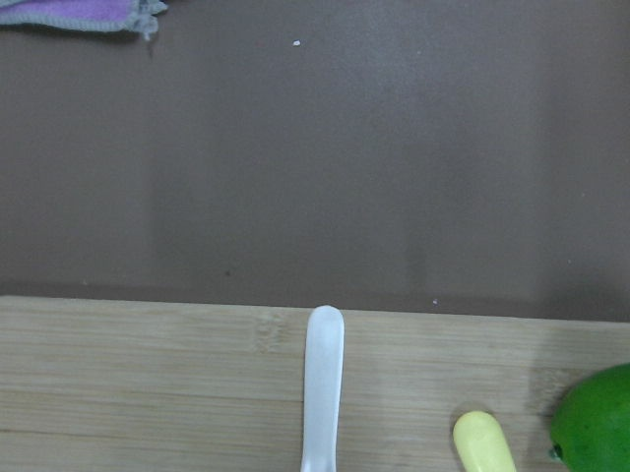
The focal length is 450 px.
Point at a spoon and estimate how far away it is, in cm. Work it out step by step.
Location: (325, 331)
Opposite edges: (305, 388), (340, 389)
Apparent span = √((340 − 305)² + (389 − 388)²) = 35 px
Actual span ≈ 1.6 cm
Depth = focal length × actual span / apparent span = 450 × 1.6 / 35 = 20.6 cm
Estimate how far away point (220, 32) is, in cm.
23.5
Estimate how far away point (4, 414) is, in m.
0.22
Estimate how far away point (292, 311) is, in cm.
21.6
